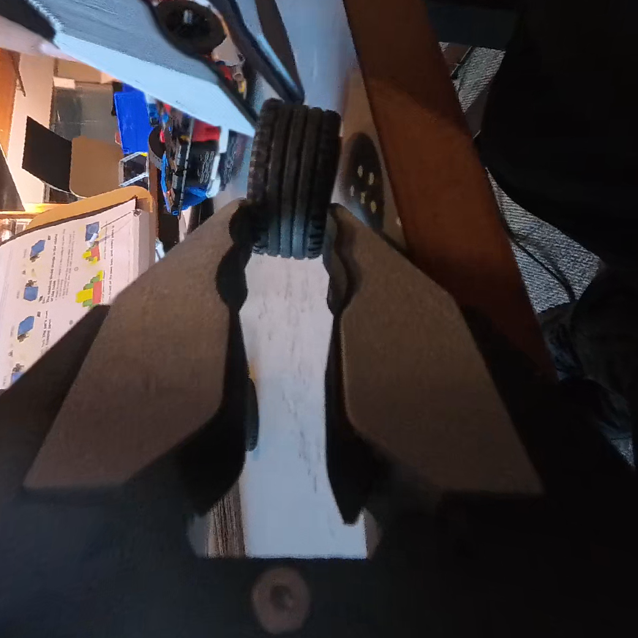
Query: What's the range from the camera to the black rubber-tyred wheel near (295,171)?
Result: I'd say 12.2 centimetres.
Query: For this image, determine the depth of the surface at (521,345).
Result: I'd say 12.3 centimetres.
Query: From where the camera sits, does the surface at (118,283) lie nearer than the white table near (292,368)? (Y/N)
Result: N
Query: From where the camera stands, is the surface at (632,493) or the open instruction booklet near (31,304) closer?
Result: That would be the surface at (632,493).
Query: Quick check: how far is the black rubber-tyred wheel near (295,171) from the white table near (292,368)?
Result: That's roughly 11.9 centimetres.
